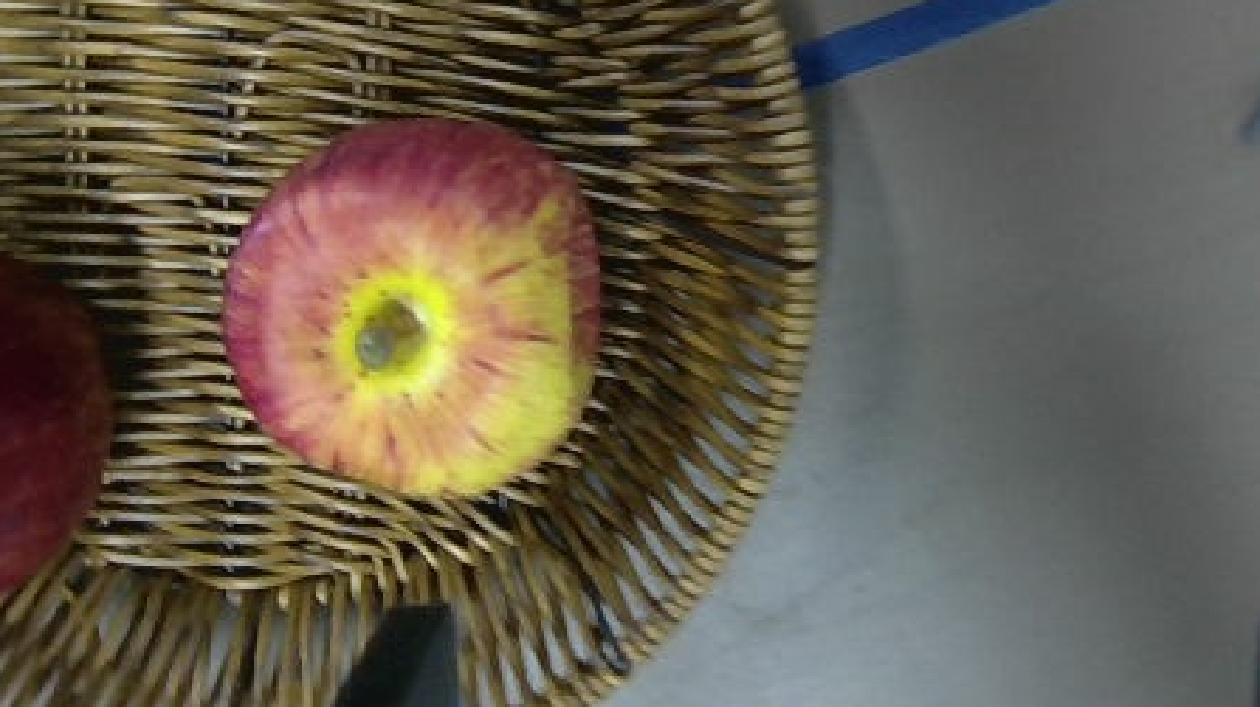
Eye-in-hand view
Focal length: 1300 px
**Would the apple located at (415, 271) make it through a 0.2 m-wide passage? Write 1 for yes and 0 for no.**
1

